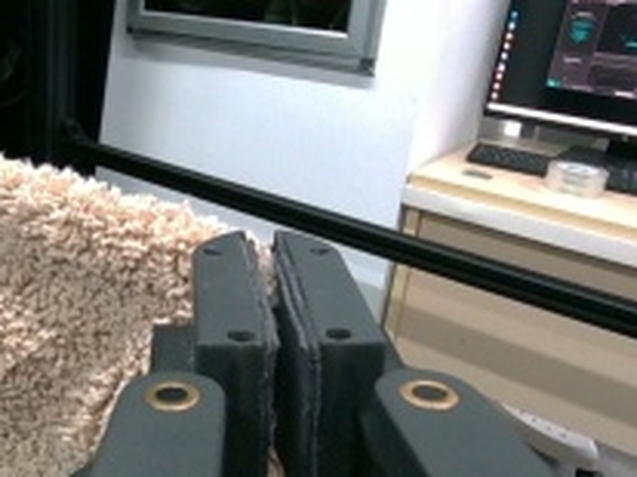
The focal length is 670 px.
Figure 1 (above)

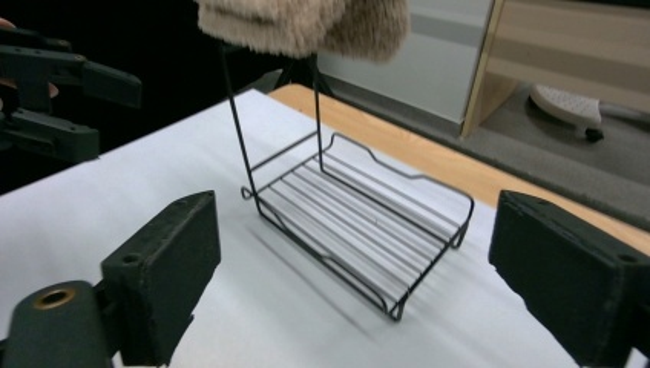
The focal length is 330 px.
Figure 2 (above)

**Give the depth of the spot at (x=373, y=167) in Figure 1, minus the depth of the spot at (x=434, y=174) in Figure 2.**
91 cm.

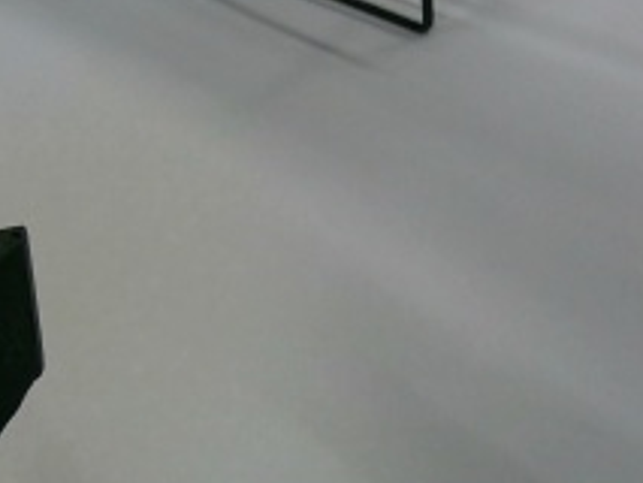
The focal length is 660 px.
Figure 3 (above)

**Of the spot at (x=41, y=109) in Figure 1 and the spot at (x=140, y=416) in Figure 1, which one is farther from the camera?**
The spot at (x=41, y=109) in Figure 1.

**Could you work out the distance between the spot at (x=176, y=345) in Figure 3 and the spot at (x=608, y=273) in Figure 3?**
12 cm.

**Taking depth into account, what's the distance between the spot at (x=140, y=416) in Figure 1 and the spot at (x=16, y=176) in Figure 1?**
10 cm.

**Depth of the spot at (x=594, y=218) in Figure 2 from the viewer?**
38 cm.

